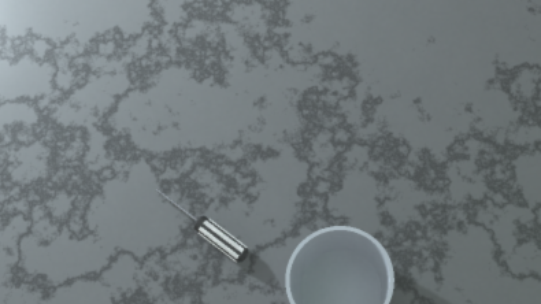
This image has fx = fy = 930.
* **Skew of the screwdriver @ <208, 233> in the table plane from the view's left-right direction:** 38°
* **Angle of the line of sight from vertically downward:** 18°
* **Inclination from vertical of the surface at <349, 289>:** 90°
